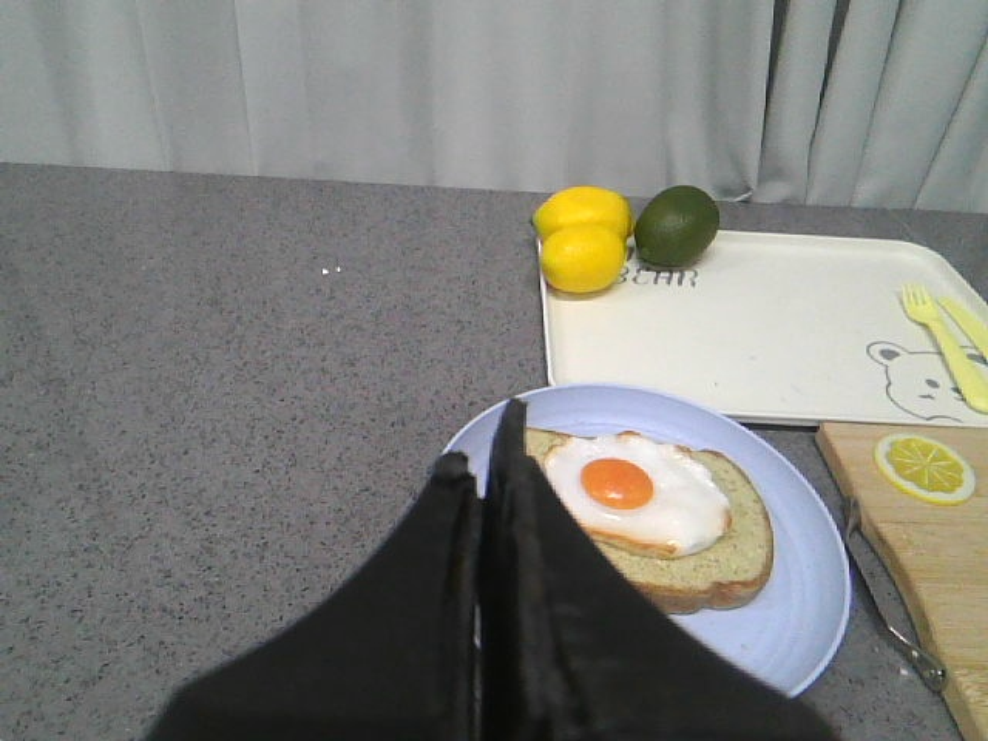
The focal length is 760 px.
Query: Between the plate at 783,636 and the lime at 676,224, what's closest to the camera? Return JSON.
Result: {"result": "plate"}
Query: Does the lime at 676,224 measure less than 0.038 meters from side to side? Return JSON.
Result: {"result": false}
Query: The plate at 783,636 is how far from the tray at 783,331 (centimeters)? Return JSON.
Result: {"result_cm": 28.7}
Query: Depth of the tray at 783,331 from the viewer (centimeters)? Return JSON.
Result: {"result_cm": 61.0}
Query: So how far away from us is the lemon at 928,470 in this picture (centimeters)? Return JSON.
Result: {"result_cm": 46.8}
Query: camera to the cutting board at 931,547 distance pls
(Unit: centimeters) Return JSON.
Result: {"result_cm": 42.5}
